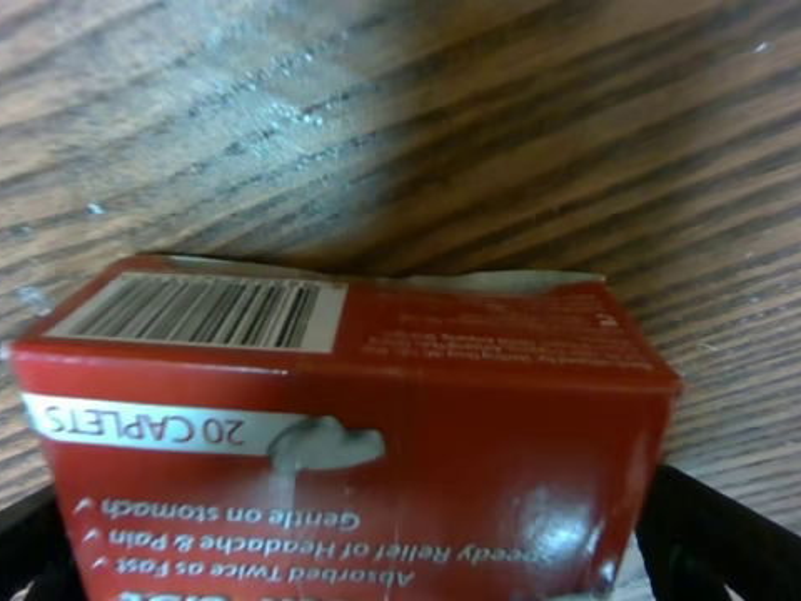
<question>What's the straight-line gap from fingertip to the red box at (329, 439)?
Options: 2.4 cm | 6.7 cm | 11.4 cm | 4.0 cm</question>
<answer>4.0 cm</answer>
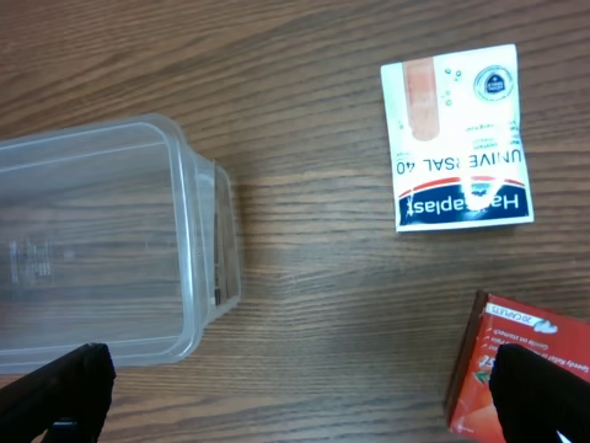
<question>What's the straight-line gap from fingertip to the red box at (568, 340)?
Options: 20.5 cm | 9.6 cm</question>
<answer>20.5 cm</answer>
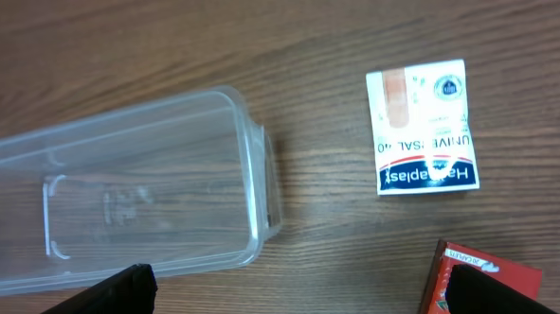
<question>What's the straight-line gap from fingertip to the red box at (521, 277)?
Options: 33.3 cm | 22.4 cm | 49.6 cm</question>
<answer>22.4 cm</answer>
